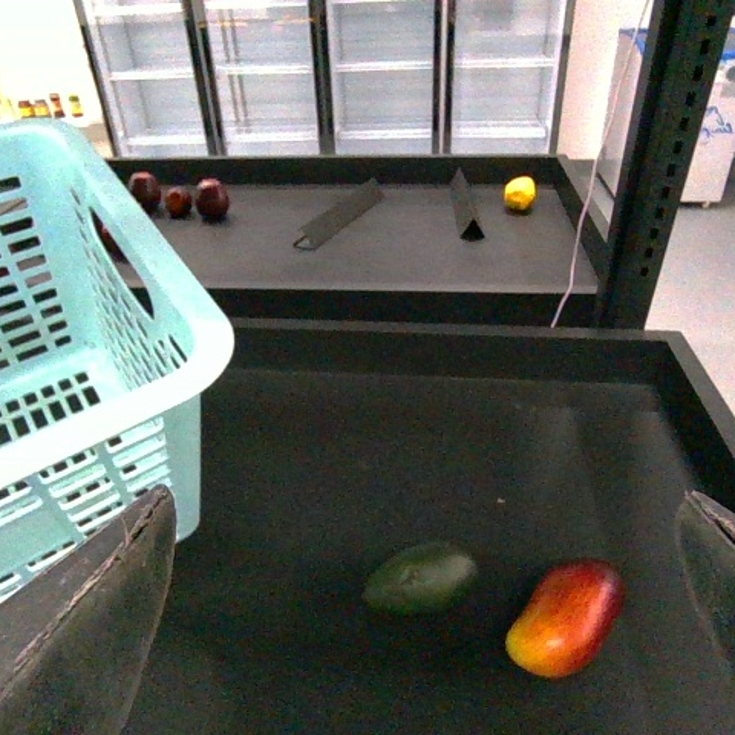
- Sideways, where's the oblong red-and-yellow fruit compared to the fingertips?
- 5.4 inches right, more or less.
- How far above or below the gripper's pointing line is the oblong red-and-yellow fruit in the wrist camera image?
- Jog 12.8 inches down.
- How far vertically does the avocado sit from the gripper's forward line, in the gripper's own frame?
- Offset is 12.9 inches down.
